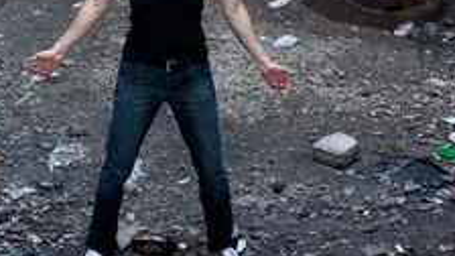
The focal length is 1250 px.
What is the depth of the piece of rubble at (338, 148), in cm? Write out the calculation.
Edge pixels: (312, 150), (359, 150)
Physical span ≈ 23.7 cm
Span in the image = 359 − 312 = 47 px
Distance = focal length × physical span / span in the image = 1250 × 23.7 / 47 = 630.3 cm
